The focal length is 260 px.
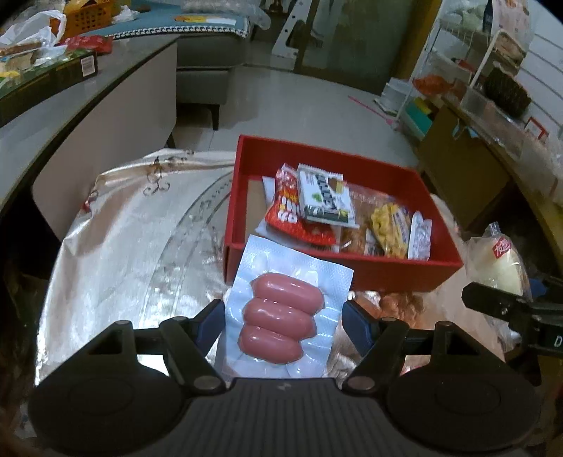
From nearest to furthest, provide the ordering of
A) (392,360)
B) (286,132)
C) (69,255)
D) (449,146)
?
(392,360)
(69,255)
(449,146)
(286,132)

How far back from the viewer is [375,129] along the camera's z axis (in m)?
1.218

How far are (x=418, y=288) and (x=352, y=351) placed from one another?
13.1 centimetres

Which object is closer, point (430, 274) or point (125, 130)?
point (430, 274)

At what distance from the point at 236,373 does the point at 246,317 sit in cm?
3.4

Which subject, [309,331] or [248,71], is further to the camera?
[248,71]

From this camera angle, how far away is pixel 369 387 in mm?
57

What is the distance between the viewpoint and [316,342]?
0.144m

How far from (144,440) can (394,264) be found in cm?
25.9

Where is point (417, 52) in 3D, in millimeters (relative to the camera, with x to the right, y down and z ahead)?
(862, -1235, 1179)

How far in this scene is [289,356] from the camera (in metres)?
0.134

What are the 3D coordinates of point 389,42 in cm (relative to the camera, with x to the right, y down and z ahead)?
(73.9, -141.2, 131.0)

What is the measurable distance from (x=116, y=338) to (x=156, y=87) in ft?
1.952

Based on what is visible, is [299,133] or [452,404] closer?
[452,404]

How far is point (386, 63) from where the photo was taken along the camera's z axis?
144.1 centimetres

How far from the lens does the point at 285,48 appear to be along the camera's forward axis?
172.7 cm

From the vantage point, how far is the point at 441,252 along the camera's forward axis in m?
0.312

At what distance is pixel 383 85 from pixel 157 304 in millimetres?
2031

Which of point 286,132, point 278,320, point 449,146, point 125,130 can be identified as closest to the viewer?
point 278,320

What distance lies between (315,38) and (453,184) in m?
1.441

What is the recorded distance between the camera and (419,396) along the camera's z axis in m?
0.049

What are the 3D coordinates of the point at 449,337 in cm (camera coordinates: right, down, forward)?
(6.2, 3.4, 7.8)

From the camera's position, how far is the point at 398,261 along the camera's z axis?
0.249 m
